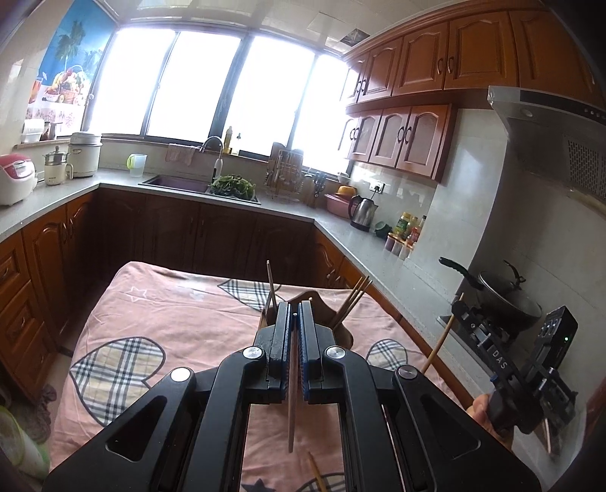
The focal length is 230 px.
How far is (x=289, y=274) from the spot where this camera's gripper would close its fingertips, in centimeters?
145.9

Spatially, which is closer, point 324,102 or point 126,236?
point 126,236

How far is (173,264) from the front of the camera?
1356 millimetres

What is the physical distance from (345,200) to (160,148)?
153.5 centimetres

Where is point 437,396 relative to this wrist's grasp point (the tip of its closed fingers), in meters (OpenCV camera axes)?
(0.047, 0.012, -0.078)

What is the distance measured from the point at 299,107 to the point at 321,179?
2.419ft

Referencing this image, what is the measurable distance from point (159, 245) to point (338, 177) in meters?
1.598

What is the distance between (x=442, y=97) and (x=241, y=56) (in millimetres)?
1672

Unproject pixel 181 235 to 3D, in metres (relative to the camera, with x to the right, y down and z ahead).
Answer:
(-0.661, -0.075, 1.303)

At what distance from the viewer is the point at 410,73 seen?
887 mm

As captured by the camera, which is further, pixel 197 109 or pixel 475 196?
pixel 197 109

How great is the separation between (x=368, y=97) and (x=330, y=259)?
3.680ft

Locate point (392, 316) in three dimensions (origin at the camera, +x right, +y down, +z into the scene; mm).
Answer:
(351, 237, 740)

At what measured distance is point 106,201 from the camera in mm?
1073

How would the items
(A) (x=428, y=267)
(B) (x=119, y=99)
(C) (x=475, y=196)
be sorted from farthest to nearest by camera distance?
(B) (x=119, y=99) → (A) (x=428, y=267) → (C) (x=475, y=196)

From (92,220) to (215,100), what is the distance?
136.7 centimetres

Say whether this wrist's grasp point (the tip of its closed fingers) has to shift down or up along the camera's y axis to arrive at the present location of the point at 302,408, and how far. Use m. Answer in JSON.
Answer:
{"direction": "down", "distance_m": 0.242}

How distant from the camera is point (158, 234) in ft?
4.117

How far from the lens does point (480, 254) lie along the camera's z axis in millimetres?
718

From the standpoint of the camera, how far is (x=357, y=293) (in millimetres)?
387

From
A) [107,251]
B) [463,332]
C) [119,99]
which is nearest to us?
[463,332]

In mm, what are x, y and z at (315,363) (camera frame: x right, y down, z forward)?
(8, 41, 76)

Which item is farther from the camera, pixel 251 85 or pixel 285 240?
pixel 251 85

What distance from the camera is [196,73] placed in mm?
1482

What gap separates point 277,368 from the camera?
7.5cm

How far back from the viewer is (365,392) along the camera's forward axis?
5.9 cm

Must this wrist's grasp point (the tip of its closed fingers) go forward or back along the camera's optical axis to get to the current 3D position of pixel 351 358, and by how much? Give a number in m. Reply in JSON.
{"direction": "back", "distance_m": 0.056}
